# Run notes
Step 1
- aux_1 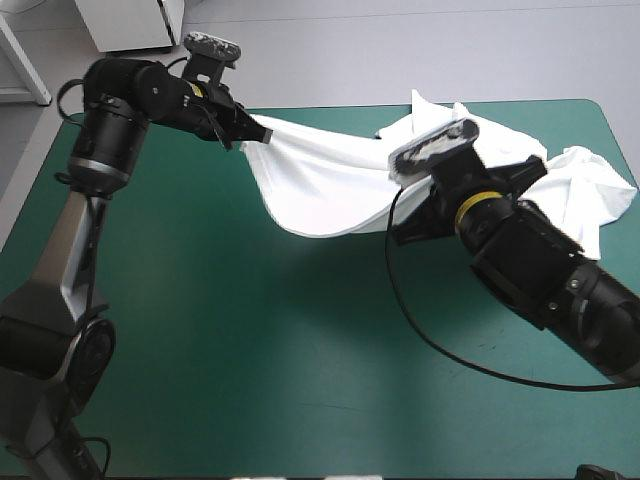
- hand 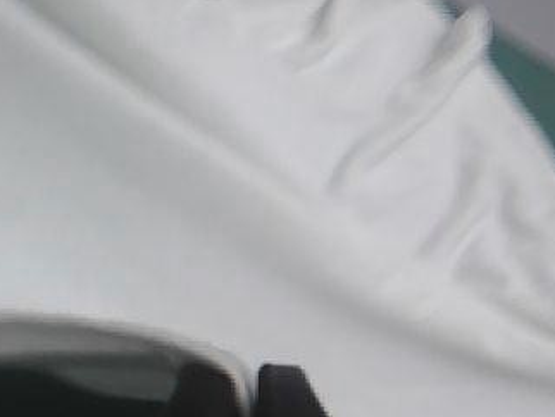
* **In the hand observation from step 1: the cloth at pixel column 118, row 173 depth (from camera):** 48 centimetres
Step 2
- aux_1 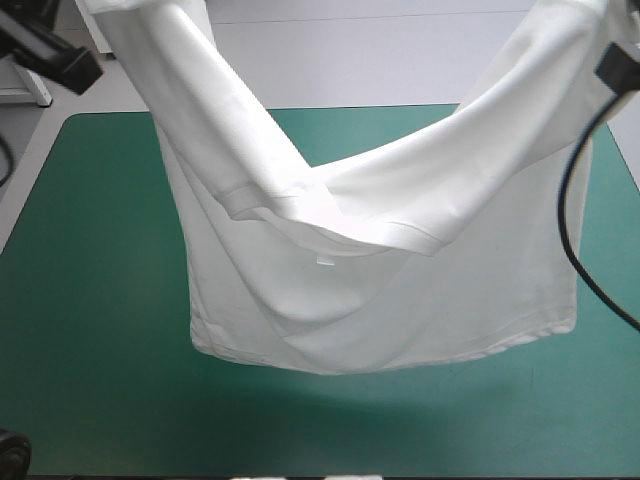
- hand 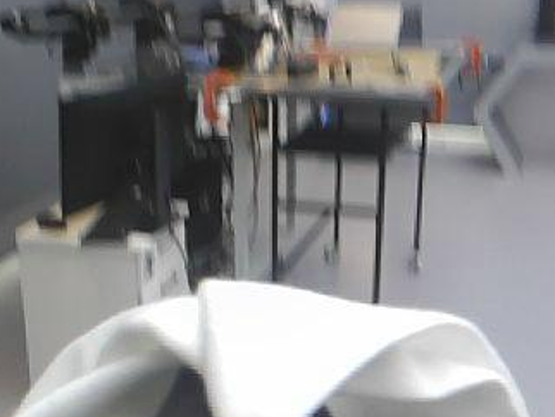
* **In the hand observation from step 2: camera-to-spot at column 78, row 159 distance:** 216 centimetres
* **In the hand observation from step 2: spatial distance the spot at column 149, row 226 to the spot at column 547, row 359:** 121 centimetres
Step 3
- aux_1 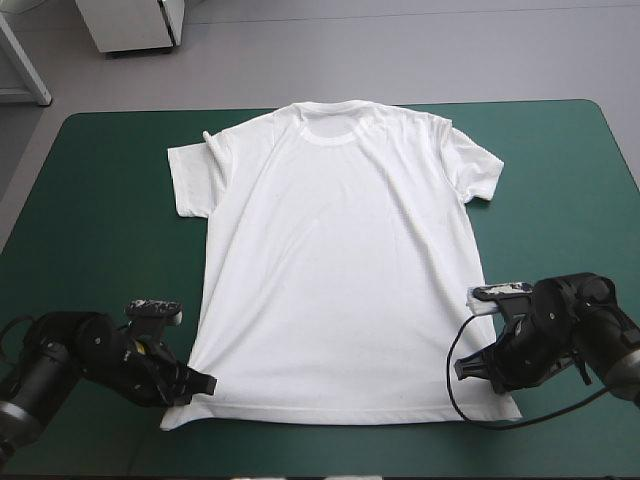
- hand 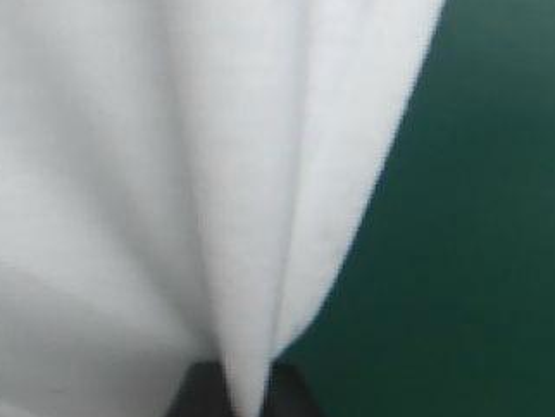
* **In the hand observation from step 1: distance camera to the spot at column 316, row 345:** 49 centimetres
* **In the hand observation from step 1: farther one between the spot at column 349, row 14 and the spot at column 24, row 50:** the spot at column 349, row 14
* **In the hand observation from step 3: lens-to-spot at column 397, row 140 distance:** 15 centimetres
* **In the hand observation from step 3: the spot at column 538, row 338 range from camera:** 17 centimetres
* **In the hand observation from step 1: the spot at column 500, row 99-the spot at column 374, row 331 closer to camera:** the spot at column 374, row 331
